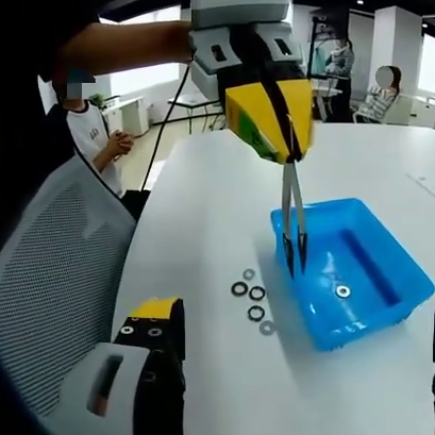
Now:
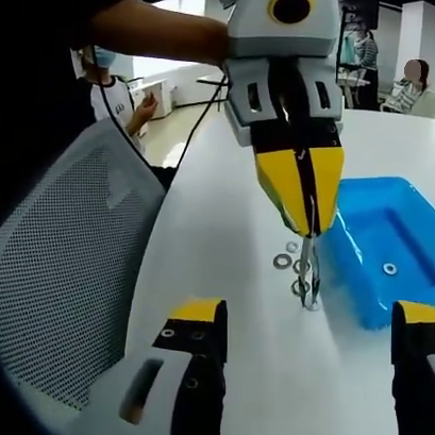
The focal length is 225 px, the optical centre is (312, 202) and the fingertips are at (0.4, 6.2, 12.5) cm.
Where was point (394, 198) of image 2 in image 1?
[350, 219]
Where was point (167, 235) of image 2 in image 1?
[137, 267]
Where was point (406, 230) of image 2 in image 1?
[362, 249]
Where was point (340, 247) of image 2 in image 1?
[295, 271]
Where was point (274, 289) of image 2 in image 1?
[232, 315]
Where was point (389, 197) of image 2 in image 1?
[345, 218]
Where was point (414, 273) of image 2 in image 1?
[369, 294]
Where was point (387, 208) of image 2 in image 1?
[343, 229]
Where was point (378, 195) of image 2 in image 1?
[334, 217]
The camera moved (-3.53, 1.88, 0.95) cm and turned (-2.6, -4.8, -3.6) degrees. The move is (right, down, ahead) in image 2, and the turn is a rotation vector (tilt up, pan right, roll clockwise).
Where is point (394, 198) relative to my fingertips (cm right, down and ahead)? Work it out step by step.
In image 1: (350, 219)
Lens distortion: too large to triangulate
Depth ≈ 29.5 cm
Right of the camera ≈ 11.2 cm
Down from the camera ≈ -0.6 cm
From the fingertips = (right, down, depth) − fingertips = (11.2, -0.6, 29.5) − (0.4, 6.2, 12.5) = (10.8, -6.8, 17.0) cm
Between the fingers? no
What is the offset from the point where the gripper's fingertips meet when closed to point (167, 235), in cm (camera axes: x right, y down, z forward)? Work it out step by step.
In image 1: (137, 267)
Lens distortion: too large to triangulate
Depth ≈ 23.7 cm
Right of the camera ≈ -18.0 cm
Down from the camera ≈ 4.1 cm
From the fingertips = (right, down, depth) − fingertips = (-18.0, 4.1, 23.7) − (0.4, 6.2, 12.5) = (-18.4, -2.1, 11.2) cm
Between the fingers? no
